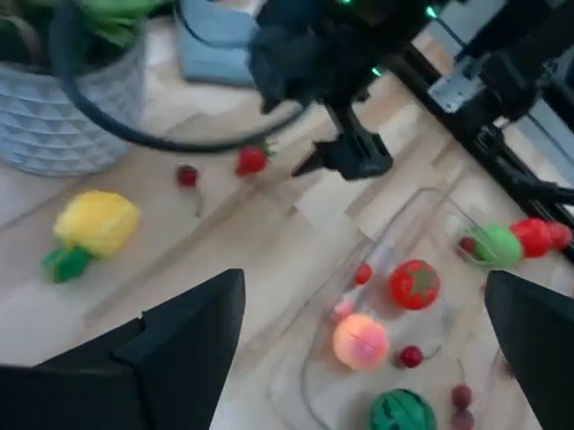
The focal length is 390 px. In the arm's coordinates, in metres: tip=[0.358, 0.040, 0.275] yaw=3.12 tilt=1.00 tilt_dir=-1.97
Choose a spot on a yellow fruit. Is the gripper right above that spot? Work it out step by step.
Yellow fruit: at (97, 223)
Where the gripper would land: (180, 393)
Offset right in the image ≈ -0.092 m
Offset up in the image ≈ 0.109 m
Image right, in the arm's axes = (cos(yaw), sin(yaw)) = (cos(3.12), sin(3.12)) = (-1.000, 0.022)
Image up, in the arm's axes = (-sin(yaw), cos(yaw)) = (-0.022, -1.000)
Move = offset right × image right + offset up × image up = -0.092 × (-1.000, 0.022) + 0.109 × (-0.022, -1.000) = (0.090, -0.111) m
New position = tip + move = (0.358, 0.040) + (0.090, -0.111) = (0.448, -0.071) m
Length of the move = √(0.090² + (-0.111)²) = 0.143 m
Lined up (within 0.02 m)? 0.143 ≥ 0.02, so no
